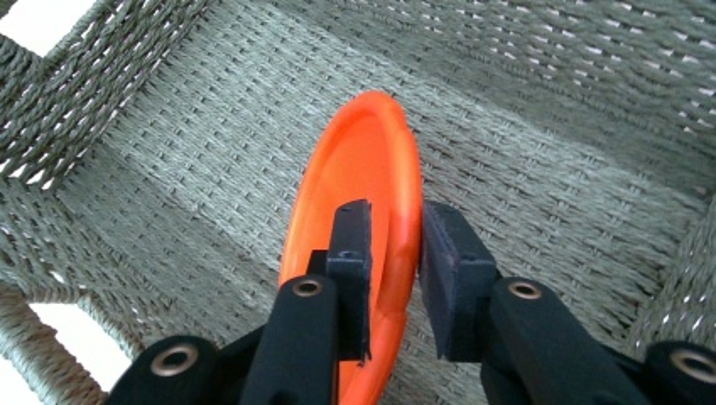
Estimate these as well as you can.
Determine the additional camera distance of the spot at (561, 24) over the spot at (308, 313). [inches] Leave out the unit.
4.9
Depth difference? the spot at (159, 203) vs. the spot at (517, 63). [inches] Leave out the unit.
1.5
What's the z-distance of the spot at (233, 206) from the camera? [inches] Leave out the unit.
10.1
